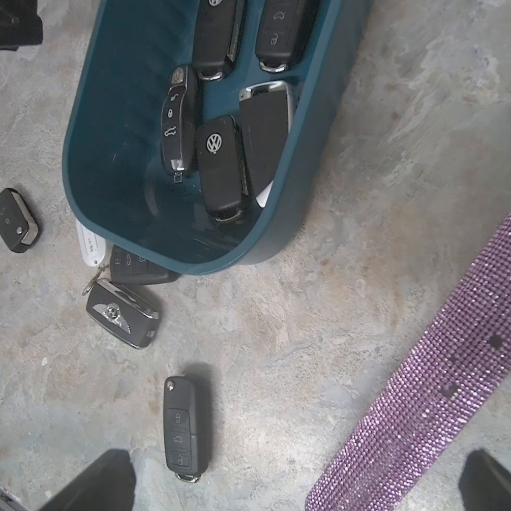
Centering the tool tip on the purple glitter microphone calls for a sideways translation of 81 mm right.
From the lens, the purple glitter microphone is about 152 mm away.
